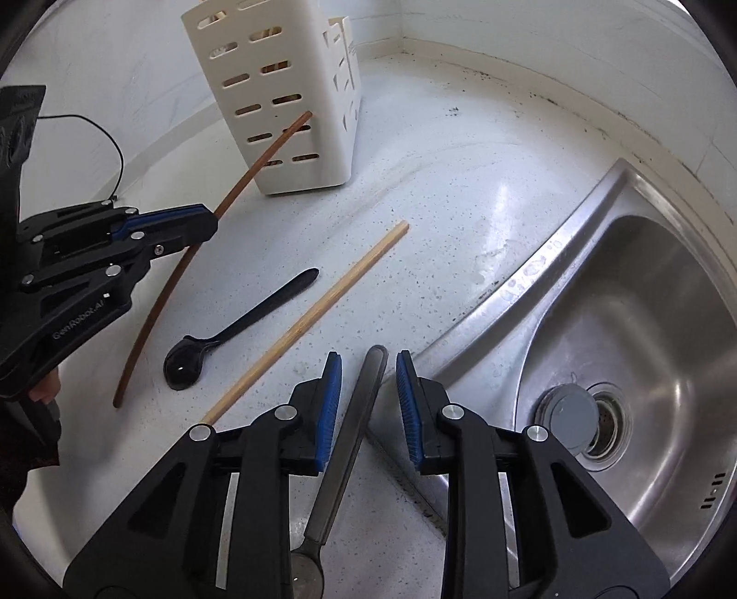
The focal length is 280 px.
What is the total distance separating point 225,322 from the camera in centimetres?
16.4

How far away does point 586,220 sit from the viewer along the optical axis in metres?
0.161

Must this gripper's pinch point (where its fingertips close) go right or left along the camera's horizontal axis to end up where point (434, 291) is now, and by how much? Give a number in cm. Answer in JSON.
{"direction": "right", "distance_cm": 3.6}

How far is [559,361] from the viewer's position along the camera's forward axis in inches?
10.31

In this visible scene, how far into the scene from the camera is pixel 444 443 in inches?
2.71

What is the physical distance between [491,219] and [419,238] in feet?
0.179

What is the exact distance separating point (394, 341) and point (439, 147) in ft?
0.594

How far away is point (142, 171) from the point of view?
32.4 cm

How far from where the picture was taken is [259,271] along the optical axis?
18.0cm

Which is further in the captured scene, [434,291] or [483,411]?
[434,291]

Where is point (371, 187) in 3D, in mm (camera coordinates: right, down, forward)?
(4, -79, 206)

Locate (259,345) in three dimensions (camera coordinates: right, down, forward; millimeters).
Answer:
(-62, 31, 152)

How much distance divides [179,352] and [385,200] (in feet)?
0.569

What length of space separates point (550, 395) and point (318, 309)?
256 millimetres

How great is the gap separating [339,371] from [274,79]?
0.537 feet

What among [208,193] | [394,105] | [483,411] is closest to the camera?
[483,411]

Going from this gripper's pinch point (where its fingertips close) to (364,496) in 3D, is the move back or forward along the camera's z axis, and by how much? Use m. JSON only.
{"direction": "back", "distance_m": 0.023}

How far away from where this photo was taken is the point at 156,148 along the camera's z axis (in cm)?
31.8

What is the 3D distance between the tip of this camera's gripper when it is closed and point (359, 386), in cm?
1.0

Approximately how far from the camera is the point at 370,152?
0.758 ft

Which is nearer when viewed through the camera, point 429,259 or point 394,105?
point 429,259

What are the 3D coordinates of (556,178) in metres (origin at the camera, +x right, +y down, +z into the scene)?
(0.165, -0.099, 0.192)

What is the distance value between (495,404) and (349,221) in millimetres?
146

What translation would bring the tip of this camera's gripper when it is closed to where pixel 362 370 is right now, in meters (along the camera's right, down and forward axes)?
(-0.003, 0.002, 0.007)

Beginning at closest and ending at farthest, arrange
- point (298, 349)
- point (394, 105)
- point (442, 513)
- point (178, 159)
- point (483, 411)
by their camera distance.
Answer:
point (442, 513) < point (483, 411) < point (298, 349) < point (394, 105) < point (178, 159)

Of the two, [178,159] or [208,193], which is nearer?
[208,193]

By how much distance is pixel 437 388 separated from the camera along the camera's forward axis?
9.3 centimetres
